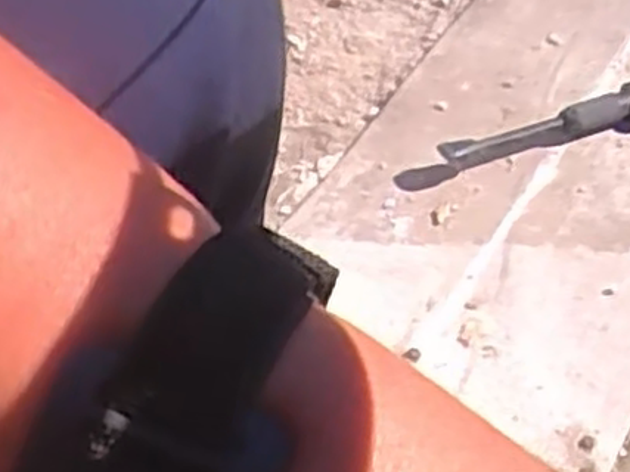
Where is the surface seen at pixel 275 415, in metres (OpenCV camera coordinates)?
(-0.006, 0.027, 0.153)

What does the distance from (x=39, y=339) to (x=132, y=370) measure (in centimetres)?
1.5

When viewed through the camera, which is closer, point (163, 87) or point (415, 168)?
point (163, 87)

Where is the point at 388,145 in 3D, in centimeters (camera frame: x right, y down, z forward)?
(5.9, -7.3, 81.5)

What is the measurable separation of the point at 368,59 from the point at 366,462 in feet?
2.52

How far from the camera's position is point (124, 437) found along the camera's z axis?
0.15m

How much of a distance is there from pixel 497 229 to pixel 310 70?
253 millimetres

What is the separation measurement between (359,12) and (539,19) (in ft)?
0.53

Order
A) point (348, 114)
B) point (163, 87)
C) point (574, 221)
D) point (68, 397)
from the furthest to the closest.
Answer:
point (348, 114), point (574, 221), point (163, 87), point (68, 397)

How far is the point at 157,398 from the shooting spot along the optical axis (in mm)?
150

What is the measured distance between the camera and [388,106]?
2.759 feet

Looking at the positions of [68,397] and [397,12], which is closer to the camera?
[68,397]

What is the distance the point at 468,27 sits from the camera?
88.5 cm

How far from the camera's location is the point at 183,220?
171 mm

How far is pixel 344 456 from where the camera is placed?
0.488ft

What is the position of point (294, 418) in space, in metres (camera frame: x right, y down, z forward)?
(-0.003, 0.028, 0.152)

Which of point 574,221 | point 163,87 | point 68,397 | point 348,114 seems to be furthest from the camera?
point 348,114

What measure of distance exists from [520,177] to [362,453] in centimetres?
65.1

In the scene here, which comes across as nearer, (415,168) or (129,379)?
(129,379)

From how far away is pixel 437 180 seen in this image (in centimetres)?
78.6

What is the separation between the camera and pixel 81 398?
0.15 m

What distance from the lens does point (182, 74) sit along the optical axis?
0.25 metres

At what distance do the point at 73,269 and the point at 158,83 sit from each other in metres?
0.10
